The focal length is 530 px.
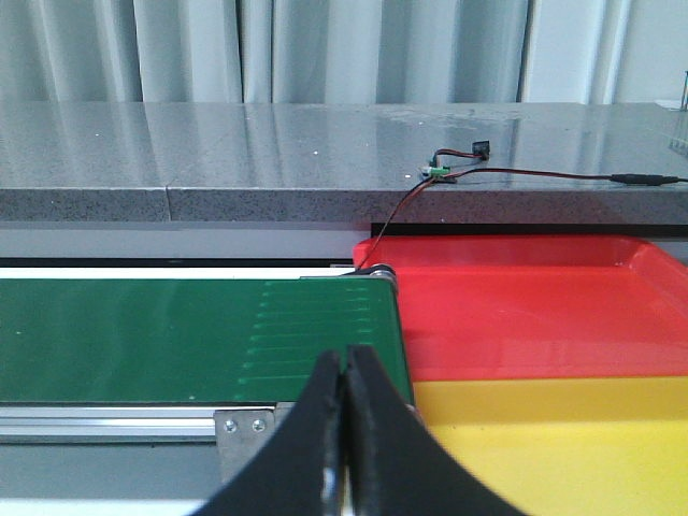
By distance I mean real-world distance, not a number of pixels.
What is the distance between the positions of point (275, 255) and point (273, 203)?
71mm

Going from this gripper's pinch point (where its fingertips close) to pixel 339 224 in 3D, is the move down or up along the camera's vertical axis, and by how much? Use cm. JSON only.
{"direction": "up", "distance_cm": 5.6}

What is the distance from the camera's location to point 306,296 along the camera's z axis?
40.1 cm

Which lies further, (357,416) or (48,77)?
(48,77)

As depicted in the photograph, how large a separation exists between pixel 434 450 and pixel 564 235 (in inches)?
22.14

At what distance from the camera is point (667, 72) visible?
3.574ft

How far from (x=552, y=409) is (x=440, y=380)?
0.260 ft

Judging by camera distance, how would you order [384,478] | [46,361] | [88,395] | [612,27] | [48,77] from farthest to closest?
[48,77], [612,27], [46,361], [88,395], [384,478]

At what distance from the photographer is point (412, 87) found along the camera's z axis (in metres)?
1.178

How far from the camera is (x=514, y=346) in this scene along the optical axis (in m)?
0.452

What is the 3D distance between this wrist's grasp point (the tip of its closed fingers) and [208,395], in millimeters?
206

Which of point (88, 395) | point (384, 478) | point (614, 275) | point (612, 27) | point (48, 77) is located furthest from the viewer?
point (48, 77)

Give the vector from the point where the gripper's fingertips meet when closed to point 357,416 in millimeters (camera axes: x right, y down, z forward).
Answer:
(0, -4, -30)

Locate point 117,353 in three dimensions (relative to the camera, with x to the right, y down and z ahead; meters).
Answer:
(-0.141, 0.068, 0.337)

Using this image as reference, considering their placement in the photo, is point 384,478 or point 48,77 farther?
point 48,77

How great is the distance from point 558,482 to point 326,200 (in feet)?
1.122

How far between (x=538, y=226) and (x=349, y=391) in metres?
0.545

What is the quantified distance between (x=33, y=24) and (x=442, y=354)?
117.0 cm

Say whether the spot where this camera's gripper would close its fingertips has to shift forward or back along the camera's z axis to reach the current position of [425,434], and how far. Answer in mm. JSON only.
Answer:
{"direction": "back", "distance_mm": 37}

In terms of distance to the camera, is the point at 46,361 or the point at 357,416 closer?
the point at 357,416

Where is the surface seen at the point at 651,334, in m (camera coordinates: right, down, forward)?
(0.272, 0.078, 0.467)

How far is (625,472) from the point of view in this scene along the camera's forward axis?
12.96 inches

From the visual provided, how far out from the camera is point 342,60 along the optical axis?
1.146 metres

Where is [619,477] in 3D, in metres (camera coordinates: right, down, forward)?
(0.170, 0.142, 0.326)

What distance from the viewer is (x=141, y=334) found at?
355mm

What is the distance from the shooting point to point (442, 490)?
6.4cm

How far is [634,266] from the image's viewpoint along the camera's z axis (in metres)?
0.577
